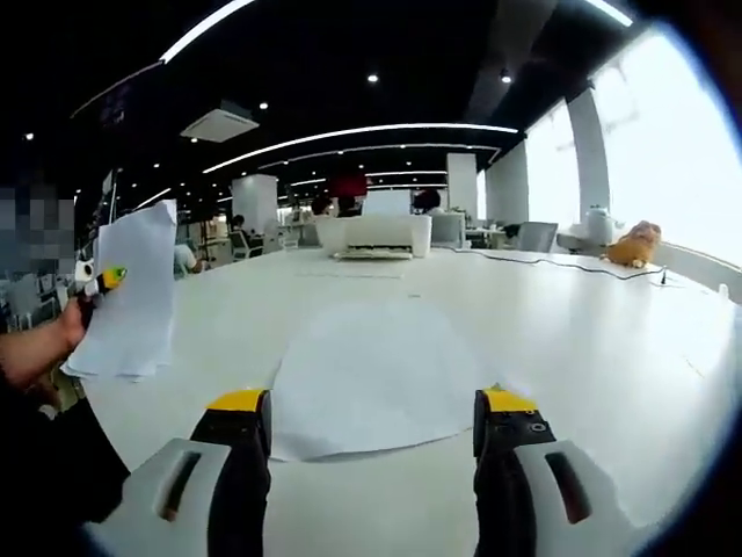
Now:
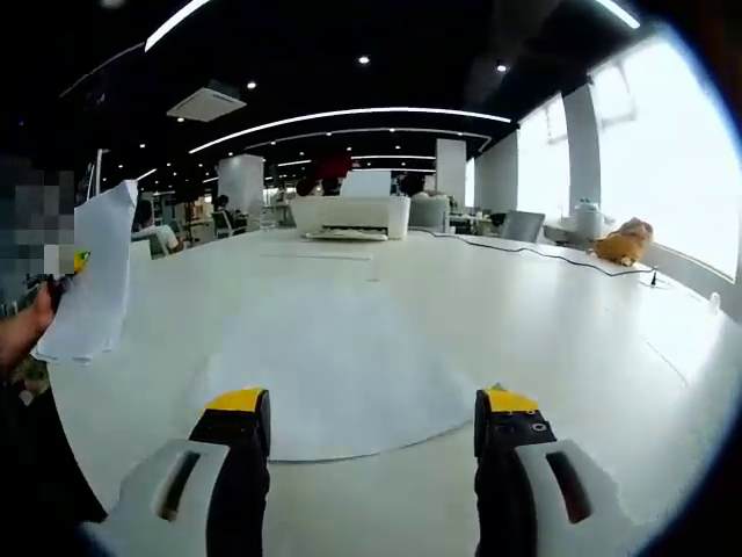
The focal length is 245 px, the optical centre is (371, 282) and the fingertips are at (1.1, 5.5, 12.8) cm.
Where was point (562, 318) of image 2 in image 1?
[580, 322]
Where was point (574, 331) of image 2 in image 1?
[590, 332]
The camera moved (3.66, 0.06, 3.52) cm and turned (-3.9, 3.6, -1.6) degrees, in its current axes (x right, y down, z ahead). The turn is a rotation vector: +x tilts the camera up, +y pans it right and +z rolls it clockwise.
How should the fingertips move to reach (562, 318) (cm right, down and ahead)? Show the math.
In image 1: (580, 322)
Lens distortion: too large to triangulate
Depth ≈ 24.8 cm
Right of the camera ≈ 25.3 cm
Down from the camera ≈ 4.8 cm
Offset = (right, down, depth) - fingertips = (25.3, 4.8, 24.8) - (1.1, 5.5, 12.8) = (24.2, -0.7, 12.0) cm
Is that point where the fingertips would close? no
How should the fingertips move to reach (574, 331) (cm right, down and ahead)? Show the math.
In image 1: (590, 332)
Lens distortion: too large to triangulate
Depth ≈ 21.5 cm
Right of the camera ≈ 24.5 cm
Down from the camera ≈ 5.9 cm
Offset = (right, down, depth) - fingertips = (24.5, 5.9, 21.5) - (1.1, 5.5, 12.8) = (23.4, 0.4, 8.7) cm
Is that point where the fingertips would close? no
